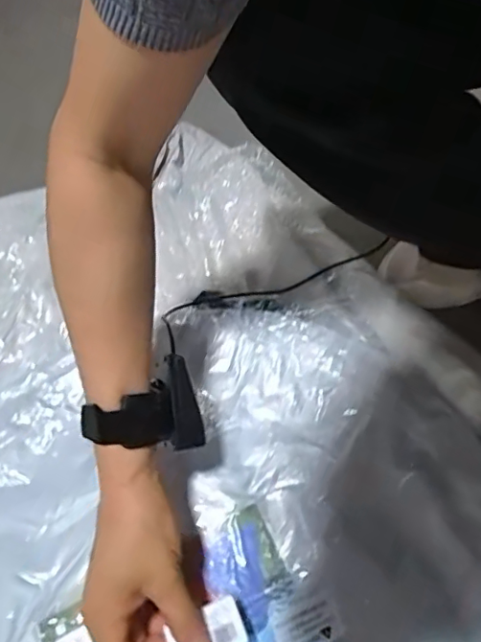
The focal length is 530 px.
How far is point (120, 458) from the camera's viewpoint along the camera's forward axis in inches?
14.26

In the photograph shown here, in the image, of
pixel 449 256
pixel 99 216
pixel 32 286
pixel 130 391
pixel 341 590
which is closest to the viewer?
pixel 99 216

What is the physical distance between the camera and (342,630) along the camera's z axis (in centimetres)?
40.8

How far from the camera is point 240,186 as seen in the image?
0.655 metres

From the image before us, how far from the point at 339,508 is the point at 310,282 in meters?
0.225

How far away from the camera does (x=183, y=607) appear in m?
0.364

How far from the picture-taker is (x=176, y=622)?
363 mm

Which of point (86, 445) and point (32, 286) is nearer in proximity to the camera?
point (86, 445)

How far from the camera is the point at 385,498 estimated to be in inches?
17.65

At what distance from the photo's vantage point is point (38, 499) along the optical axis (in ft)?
1.587

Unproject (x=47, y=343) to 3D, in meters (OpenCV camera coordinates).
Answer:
(-0.213, 0.021, 0.592)

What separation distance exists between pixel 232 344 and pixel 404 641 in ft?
0.890

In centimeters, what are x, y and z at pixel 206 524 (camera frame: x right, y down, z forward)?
(-2.8, 16.1, 45.8)

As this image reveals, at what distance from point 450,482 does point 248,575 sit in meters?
0.174

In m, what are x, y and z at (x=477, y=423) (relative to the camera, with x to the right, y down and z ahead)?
(0.199, 0.082, 0.465)

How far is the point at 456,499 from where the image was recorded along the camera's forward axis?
43.7 centimetres

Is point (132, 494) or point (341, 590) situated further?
point (341, 590)

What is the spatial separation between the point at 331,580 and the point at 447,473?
12.3 cm

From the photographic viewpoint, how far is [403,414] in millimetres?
480

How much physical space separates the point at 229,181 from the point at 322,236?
0.496 ft

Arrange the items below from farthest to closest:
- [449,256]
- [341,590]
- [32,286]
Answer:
[32,286], [449,256], [341,590]

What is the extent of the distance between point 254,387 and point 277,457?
7.0 cm
